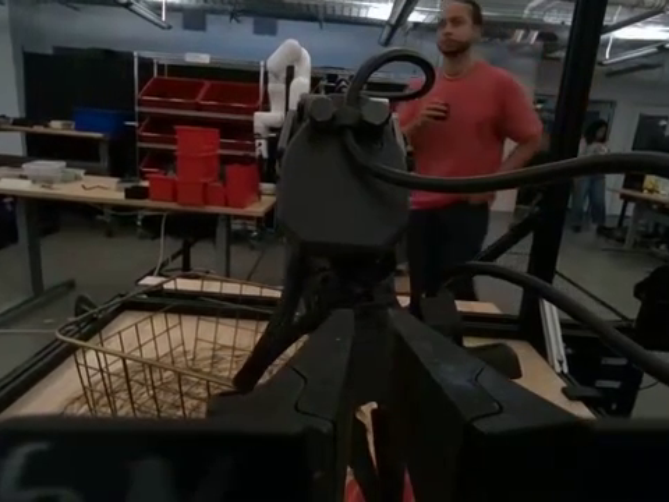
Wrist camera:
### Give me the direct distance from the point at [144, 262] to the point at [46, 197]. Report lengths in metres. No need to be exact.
1.5 metres.

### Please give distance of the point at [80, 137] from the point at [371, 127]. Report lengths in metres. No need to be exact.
4.2 metres.

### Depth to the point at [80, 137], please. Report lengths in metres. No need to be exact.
3.7 metres.

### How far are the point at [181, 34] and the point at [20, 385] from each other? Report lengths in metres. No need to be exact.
5.1 metres.

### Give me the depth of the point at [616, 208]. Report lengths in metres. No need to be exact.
4.9 metres.

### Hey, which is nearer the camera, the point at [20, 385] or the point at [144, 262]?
The point at [20, 385].

